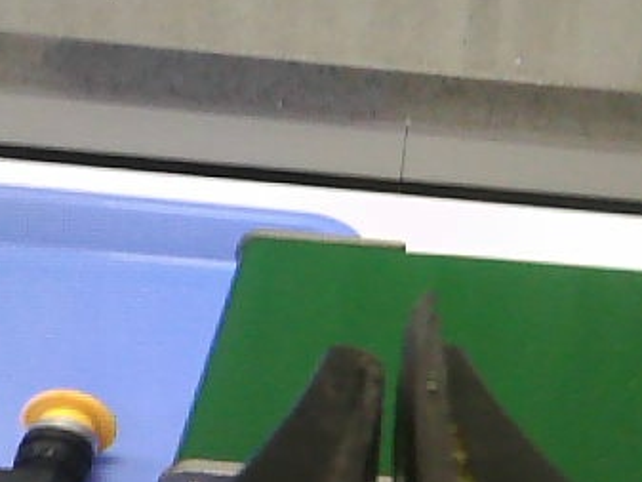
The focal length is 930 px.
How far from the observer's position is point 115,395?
45.7 centimetres

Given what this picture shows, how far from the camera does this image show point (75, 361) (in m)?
0.477

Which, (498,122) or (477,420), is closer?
(477,420)

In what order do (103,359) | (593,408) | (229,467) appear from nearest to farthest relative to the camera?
(229,467)
(593,408)
(103,359)

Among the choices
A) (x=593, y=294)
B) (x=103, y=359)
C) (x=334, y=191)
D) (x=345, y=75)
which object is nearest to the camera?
(x=593, y=294)

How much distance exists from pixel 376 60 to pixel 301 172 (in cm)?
9.7

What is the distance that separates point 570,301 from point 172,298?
22.0cm

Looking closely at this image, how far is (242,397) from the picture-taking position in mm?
360

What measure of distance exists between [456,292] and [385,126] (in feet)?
0.720

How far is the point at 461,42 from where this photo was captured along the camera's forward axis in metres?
0.647

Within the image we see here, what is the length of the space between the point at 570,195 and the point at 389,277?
9.85 inches

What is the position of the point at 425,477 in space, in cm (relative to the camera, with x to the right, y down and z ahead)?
(1.0, 2.2, 8.7)

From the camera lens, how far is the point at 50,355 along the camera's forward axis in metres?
0.479

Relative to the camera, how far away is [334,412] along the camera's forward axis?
99 mm

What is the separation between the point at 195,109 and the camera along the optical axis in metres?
0.624

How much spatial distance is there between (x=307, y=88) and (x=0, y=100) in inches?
8.08

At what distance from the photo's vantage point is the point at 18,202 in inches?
21.70

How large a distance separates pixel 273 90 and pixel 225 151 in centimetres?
6.1

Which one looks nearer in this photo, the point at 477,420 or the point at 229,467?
the point at 477,420

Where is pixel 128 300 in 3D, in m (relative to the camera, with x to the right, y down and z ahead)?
(-0.104, 0.032, 0.520)

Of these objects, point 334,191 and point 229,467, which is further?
point 334,191

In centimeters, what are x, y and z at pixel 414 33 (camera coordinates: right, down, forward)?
(6.6, -14.8, 65.8)

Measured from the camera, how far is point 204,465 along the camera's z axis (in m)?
0.326
